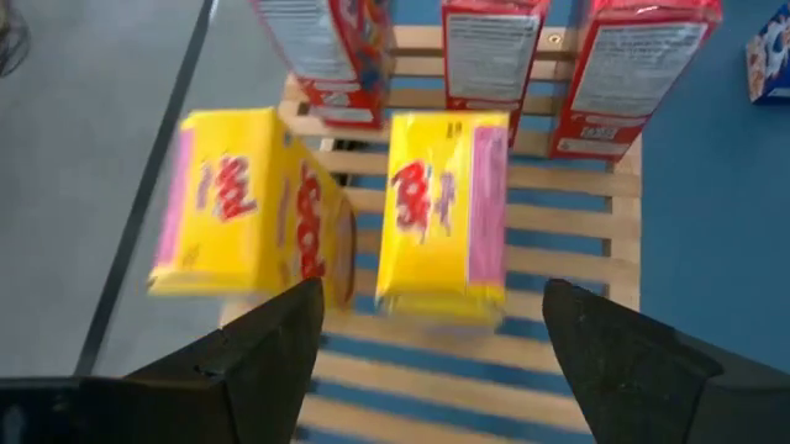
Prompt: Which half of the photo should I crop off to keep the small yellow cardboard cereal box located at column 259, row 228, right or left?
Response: Right.

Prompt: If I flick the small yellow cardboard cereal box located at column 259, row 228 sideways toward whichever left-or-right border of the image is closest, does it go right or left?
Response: Left.

